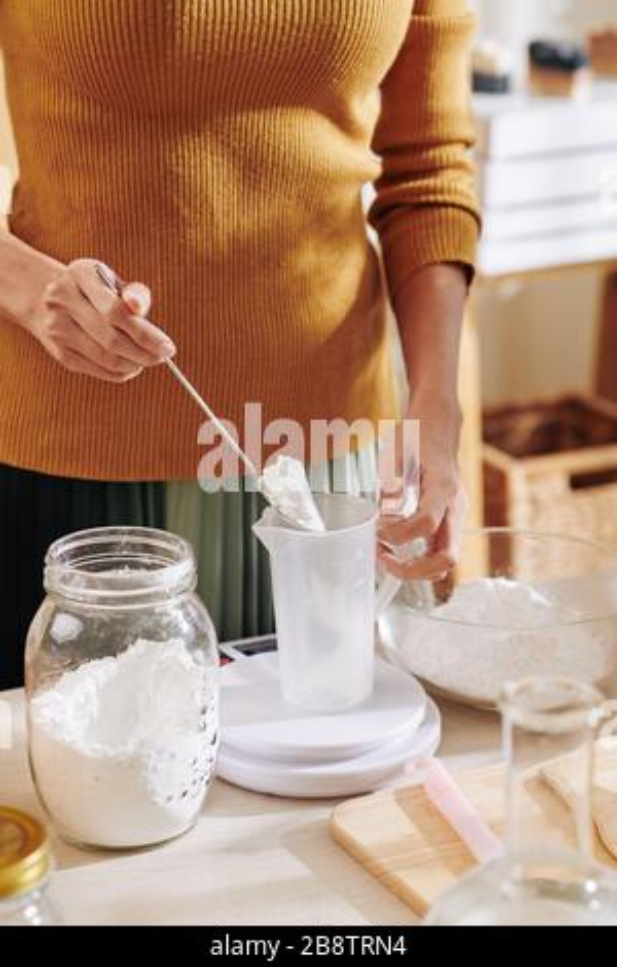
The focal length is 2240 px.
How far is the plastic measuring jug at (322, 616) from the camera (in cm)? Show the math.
Edges: (314, 494), (314, 712)
Actual size ≈ 11.6 cm
Size in pixels = 712 - 494 = 218 px
Depth = focal length * actual size / size in pixels = 2240 * 11.6 / 218 = 119.2 cm
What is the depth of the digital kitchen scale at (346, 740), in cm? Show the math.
Edges: (220, 721), (441, 733)
Actual size ≈ 11.7 cm
Size in pixels = sqrt((441 - 220)^2 + (733 - 721)^2) = 221 px
Depth = focal length * actual size / size in pixels = 2240 * 11.7 / 221 = 118.6 cm
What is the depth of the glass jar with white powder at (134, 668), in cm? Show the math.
Edges: (122, 526), (122, 849)
Actual size ≈ 16.1 cm
Size in pixels = 849 - 526 = 323 px
Depth = focal length * actual size / size in pixels = 2240 * 16.1 / 323 = 111.7 cm
